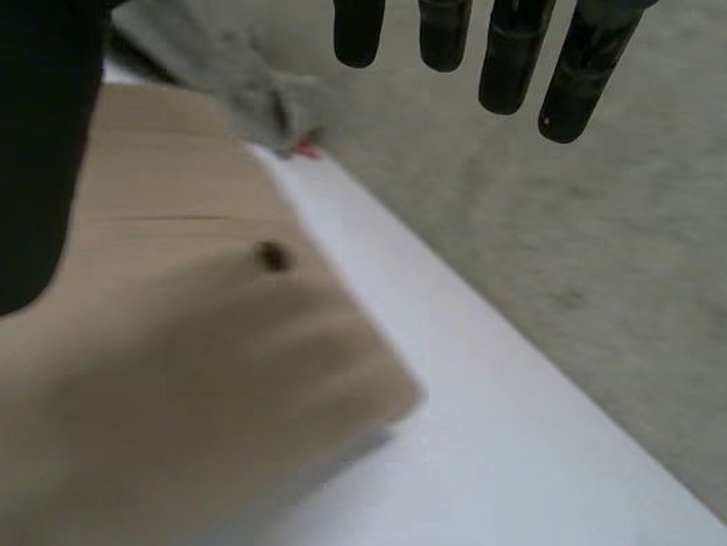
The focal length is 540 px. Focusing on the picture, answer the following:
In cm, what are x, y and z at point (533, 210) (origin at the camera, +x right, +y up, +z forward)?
(20.1, 7.5, 64.8)

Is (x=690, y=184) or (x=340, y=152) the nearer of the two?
(x=690, y=184)

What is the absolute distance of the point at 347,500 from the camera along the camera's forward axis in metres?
0.259

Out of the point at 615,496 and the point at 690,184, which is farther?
the point at 690,184

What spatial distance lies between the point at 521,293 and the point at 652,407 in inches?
7.26

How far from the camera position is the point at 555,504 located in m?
0.381

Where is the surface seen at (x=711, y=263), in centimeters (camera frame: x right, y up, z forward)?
(35.8, 1.0, 56.9)

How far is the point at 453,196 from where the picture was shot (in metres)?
0.693

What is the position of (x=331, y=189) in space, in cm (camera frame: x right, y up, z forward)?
(-3.9, 9.9, 63.8)

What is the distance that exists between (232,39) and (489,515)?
1.849 feet

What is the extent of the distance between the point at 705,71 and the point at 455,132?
10.49 inches

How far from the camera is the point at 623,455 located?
1.811ft

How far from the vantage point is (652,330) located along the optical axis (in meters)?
0.599

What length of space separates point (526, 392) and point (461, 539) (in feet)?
0.826

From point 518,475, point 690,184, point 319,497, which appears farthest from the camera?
point 690,184

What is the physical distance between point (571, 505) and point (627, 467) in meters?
0.174

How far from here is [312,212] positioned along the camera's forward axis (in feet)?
1.742

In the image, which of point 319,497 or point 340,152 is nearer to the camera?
point 319,497

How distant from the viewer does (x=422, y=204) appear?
71.3 centimetres

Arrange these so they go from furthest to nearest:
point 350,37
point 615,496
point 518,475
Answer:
point 615,496
point 518,475
point 350,37

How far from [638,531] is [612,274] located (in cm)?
27.8

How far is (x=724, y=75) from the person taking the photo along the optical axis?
551mm

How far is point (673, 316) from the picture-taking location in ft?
1.934
